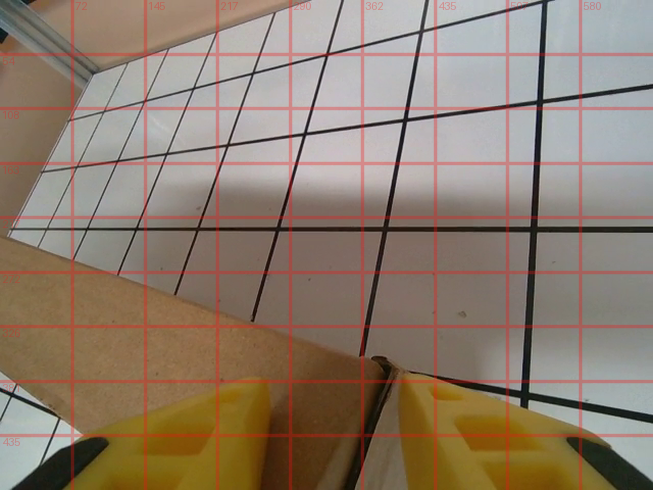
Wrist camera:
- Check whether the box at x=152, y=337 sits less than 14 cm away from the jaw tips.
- yep
